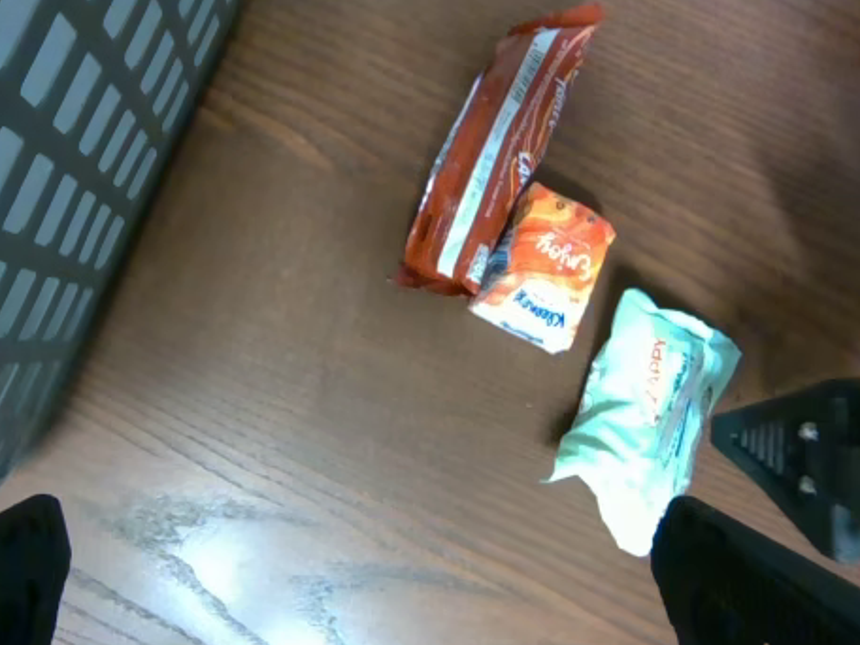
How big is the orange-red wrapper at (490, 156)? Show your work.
True size ≈ 16.0 cm
Edges: (427, 287), (559, 14)
Size in the image = √((559 - 427)² + (287 - 14)²) = 303 px
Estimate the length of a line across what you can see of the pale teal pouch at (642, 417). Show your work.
True size ≈ 11.3 cm
Edges: (602, 517), (684, 316)
Size in the image = √((684 - 602)² + (517 - 316)²) = 217 px
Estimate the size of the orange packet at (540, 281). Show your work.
True size ≈ 7.3 cm
Edges: (515, 332), (579, 204)
Size in the image = √((579 - 515)² + (332 - 204)²) = 143 px
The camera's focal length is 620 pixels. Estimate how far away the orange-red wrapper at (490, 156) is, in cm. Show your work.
Distance from the camera = focal length · true size / size in the image = 620 · 16.0 / 303 = 32.7 cm
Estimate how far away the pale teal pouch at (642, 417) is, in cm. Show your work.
Distance from the camera = focal length · true size / size in the image = 620 · 11.3 / 217 = 32.3 cm
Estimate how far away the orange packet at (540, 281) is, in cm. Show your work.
Distance from the camera = focal length · true size / size in the image = 620 · 7.3 / 143 = 31.7 cm
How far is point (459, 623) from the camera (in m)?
0.32
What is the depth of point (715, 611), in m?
0.08
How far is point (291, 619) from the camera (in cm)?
32.1
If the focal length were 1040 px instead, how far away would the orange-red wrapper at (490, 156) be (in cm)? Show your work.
Distance from the camera = focal length · true size / size in the image = 1040 · 16.0 / 303 = 54.9 cm
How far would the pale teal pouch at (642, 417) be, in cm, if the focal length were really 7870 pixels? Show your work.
Distance from the camera = focal length · true size / size in the image = 7870 · 11.3 / 217 = 409.8 cm
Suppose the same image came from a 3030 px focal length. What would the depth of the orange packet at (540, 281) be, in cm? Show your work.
Distance from the camera = focal length · true size / size in the image = 3030 · 7.3 / 143 = 154.7 cm
